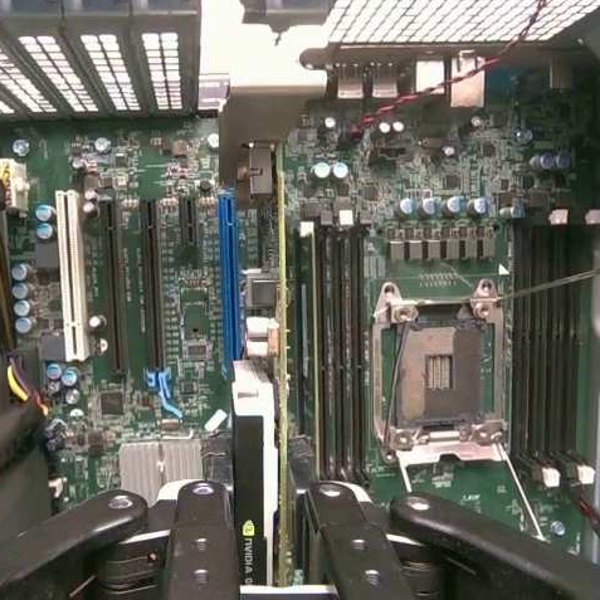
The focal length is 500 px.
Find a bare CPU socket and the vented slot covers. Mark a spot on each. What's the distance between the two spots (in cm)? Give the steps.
Bare CPU socket: at (444, 374), depth: about 27.9 cm
Vented slot covers: at (42, 58), depth: about 17.9 cm
Offset across the image: about 23.0 cm
Depth offset = 27.9 - 17.9 = 10.0 cm
Distance = sqrt(offset across the image^2 + depth offset^2) = sqrt(23.0^2 + 10.0^2) = 25.1 cm
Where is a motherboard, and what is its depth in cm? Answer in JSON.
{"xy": [166, 336], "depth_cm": 26.9}
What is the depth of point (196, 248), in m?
0.265
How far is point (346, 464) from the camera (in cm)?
27.7
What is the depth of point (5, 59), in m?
0.179
